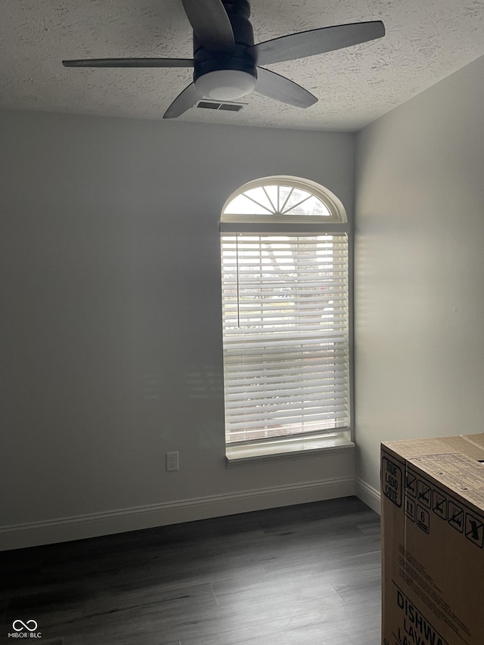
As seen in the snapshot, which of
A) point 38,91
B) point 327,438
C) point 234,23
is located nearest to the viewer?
point 234,23

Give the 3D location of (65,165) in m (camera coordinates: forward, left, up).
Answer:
(2.96, 1.04, 0.93)

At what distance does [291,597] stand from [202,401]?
128 cm

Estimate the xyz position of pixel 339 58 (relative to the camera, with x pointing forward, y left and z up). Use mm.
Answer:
(2285, -447, 1203)

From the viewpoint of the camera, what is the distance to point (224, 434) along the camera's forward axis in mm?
3340

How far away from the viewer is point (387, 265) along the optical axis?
316cm

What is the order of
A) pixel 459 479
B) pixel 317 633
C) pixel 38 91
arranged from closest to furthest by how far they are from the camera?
pixel 459 479 → pixel 317 633 → pixel 38 91

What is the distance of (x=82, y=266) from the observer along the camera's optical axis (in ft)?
9.92

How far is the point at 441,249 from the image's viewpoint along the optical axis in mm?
2672

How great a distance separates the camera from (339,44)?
1643 mm

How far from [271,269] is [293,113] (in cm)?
99

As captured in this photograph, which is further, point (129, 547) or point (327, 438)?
point (327, 438)

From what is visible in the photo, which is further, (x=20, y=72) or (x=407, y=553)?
(x=20, y=72)

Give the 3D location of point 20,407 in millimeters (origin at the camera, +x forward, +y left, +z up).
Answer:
(2957, 1309, -500)

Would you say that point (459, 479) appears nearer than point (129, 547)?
Yes

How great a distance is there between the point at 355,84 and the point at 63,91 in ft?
4.96

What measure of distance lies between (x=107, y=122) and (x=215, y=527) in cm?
259

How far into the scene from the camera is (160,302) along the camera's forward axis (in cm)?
317

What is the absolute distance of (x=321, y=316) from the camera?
355 centimetres

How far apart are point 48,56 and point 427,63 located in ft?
5.70

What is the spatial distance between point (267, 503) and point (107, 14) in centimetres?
295

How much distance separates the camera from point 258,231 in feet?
11.1

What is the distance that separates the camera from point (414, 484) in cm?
159
